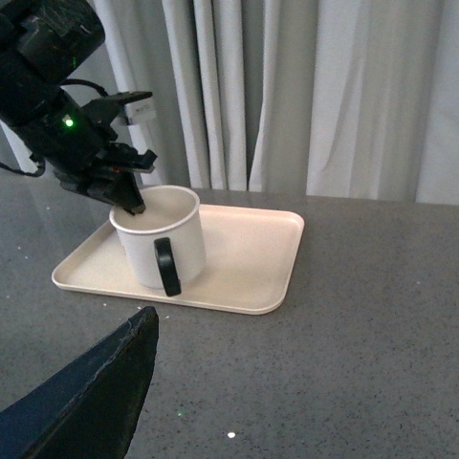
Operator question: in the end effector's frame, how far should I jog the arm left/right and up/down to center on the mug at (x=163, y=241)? Left: 138 mm; down: 138 mm
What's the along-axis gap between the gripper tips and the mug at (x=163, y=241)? 267 mm
